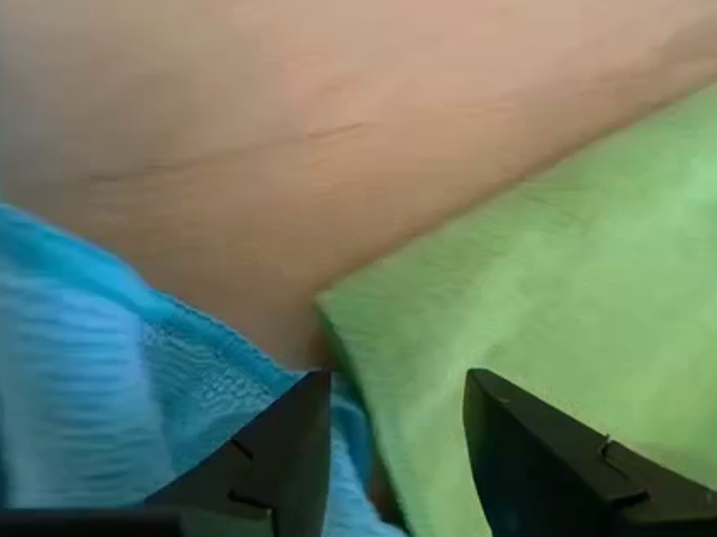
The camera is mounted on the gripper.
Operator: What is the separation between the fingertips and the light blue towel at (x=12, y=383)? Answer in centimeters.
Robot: 6.7 cm
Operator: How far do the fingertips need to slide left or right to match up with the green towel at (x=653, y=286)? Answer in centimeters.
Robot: 7.9 cm right
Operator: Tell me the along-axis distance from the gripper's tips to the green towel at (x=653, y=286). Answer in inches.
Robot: 2.0 in
